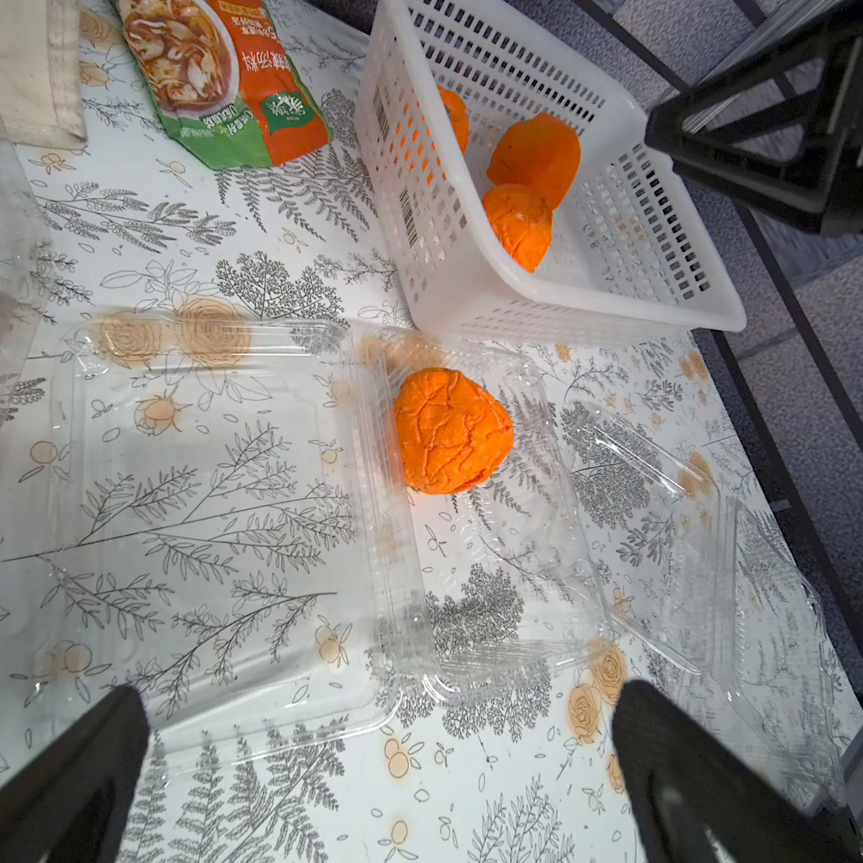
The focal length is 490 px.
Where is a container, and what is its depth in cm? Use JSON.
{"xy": [231, 555], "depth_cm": 22.3}
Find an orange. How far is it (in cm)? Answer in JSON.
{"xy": [456, 433], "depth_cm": 25.2}
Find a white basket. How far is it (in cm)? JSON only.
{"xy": [628, 280], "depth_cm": 49.4}
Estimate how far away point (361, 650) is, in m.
0.240
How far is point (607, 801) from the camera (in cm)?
28.7
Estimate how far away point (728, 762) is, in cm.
7.2
